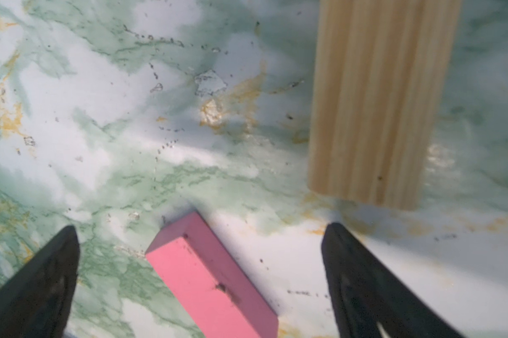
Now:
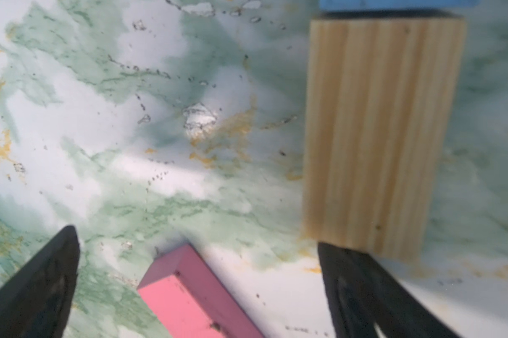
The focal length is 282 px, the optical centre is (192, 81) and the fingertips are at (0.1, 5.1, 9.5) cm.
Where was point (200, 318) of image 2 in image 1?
[207, 280]
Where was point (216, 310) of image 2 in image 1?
[221, 272]
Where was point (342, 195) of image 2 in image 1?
[347, 149]
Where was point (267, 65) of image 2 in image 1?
[278, 31]
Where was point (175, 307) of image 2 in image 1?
[182, 269]
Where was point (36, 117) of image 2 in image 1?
[49, 89]
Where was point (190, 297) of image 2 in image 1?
[197, 259]
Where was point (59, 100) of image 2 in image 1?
[73, 71]
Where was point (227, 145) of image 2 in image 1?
[236, 111]
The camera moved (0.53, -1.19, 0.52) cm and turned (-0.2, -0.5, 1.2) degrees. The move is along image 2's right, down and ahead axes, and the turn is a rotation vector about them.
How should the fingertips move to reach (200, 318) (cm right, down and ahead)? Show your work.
Match in image 1: (207, 280)
Lens distortion: small
Corrected for the turn = (207, 280) rotated by (0.2, 0.5, -1.2) degrees = (214, 278)
Disparity in y = 278 - 318 = -40 px
Pixels from centre = 278 - 81 = 197 px
Depth = (focal length · move down - pixels from centre · move ahead) / disparity = (282 · (-1.19) - 197 · 0.52) / (-40) = (-335.58 - 102.44) / (-40) = -438.02 / (-40) = 11.0 cm
Right of the camera ≈ 0.3 cm
Down from the camera ≈ 8.7 cm
Offset = (right, down, depth) - fingertips = (0.3, 8.7, 11.0) - (0.1, 5.1, 9.5) = (0.2, 3.6, 1.5) cm
If I closed now, would that point be between the fingertips? no
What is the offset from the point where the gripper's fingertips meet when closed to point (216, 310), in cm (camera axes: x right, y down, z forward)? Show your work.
Match in image 1: (221, 272)
Lens distortion: small
Corrected for the turn = (221, 272) rotated by (0.2, 0.5, -1.2) degrees = (227, 270)
Disparity in y = 270 - 310 = -40 px
Pixels from centre = 270 - 81 = 189 px
Depth = (focal length · move down - pixels from centre · move ahead) / disparity = (282 · (-1.19) - 189 · 0.52) / (-40) = (-335.58 - 98.28) / (-40) = -433.86 / (-40) = 10.8 cm
Right of the camera ≈ 0.9 cm
Down from the camera ≈ 8.2 cm
Offset = (right, down, depth) - fingertips = (0.9, 8.2, 10.8) - (0.1, 5.1, 9.5) = (0.8, 3.1, 1.3) cm
If I closed now, would that point be between the fingertips? no
